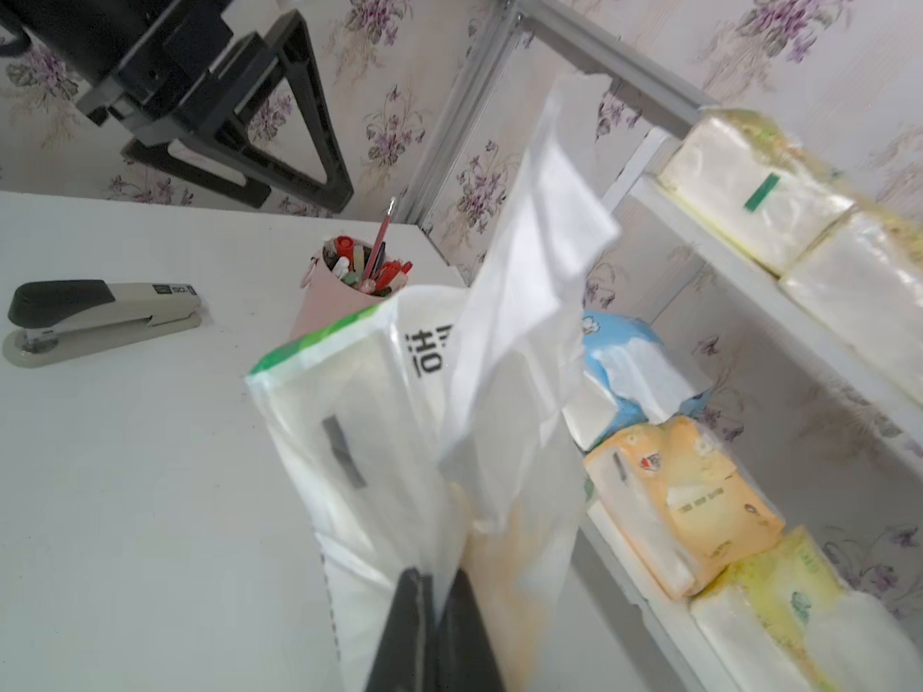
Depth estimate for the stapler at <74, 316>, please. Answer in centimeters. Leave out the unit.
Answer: 39.1
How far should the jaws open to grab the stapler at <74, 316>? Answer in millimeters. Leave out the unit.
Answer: 60
